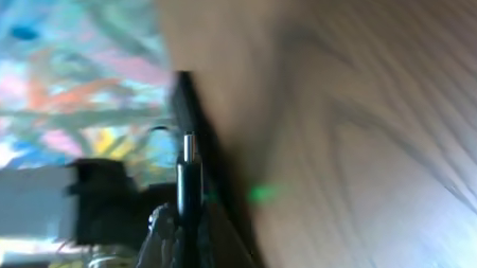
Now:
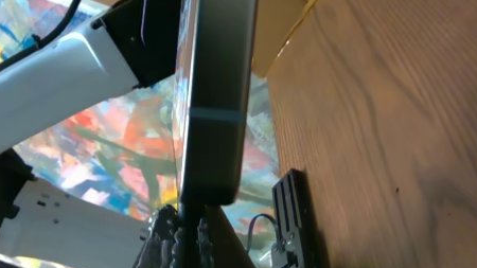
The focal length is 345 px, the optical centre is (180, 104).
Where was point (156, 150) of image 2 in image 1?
[69, 105]
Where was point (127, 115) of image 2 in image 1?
[21, 79]
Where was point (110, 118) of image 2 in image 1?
[4, 87]
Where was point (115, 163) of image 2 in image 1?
[32, 133]
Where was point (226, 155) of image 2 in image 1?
moved
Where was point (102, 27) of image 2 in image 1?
moved
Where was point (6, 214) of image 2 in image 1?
moved
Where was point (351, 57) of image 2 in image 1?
out of view
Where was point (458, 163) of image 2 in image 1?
out of view
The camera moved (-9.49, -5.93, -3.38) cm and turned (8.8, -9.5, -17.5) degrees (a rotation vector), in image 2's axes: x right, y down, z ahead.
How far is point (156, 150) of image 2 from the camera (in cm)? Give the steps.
Same point in image 1: (69, 105)
Lens distortion: small
With the camera's turn undone = (69, 105) rotated by (-8.8, 9.5, 17.5) degrees = (125, 133)
Parallax in x = 125 - 156 = -31 px
Pixels from centre = 125 - 180 = -55 px
Depth = (focal length · move right - pixels from centre · move ahead) / parallax = (345 · (-9.49) - (-55) · (-3.38)) / (-31) = (-3274.05 - 185.9) / (-31) = -3459.95 / (-31) = 111.6 cm
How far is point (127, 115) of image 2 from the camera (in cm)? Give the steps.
Same point in image 1: (21, 79)
Lens distortion: small
With the camera's turn undone = (21, 79) rotated by (-8.8, 9.5, 17.5) degrees = (92, 96)
Parallax in x = 92 - 127 = -35 px
Pixels from centre = 92 - 180 = -88 px
Depth = (focal length · move right - pixels from centre · move ahead) / parallax = (345 · (-9.49) - (-88) · (-3.38)) / (-35) = (-3274.05 - 297.44) / (-35) = -3571.49 / (-35) = 102.0 cm
